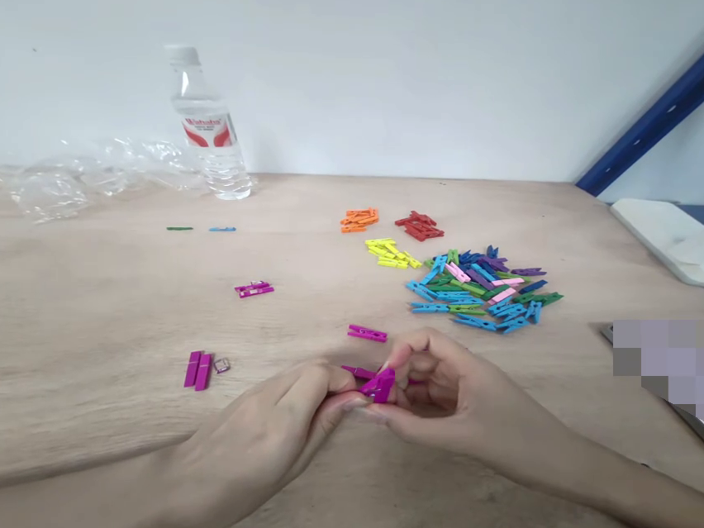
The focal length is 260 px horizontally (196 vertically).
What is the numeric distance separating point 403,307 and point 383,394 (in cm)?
12.9

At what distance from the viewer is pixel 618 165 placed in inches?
20.26

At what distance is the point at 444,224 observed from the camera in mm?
398

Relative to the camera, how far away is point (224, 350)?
0.224 m

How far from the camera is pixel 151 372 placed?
8.08 inches

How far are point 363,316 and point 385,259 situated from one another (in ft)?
0.341

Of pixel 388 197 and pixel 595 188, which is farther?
pixel 595 188

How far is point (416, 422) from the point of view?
0.465 ft

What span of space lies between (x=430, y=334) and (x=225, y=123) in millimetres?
388

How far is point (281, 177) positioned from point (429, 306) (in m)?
0.416

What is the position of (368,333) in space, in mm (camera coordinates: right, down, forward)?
(14, 84, 241)

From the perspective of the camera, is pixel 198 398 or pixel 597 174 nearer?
pixel 198 398

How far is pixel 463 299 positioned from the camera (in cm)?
28.1

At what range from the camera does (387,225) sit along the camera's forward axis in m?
0.387

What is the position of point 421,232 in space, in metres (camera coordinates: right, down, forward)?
(0.095, -0.056, 0.375)

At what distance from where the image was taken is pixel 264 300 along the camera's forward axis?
26.9cm

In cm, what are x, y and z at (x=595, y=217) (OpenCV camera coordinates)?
(39.4, -10.0, 46.1)

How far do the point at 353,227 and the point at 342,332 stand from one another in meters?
0.204

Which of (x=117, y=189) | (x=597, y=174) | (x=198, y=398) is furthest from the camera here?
(x=597, y=174)

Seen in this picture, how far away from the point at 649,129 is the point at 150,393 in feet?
2.591

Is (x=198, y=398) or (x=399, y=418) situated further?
(x=198, y=398)

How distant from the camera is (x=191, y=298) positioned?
0.264 metres

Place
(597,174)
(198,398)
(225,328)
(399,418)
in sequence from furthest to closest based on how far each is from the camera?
(597,174)
(225,328)
(198,398)
(399,418)
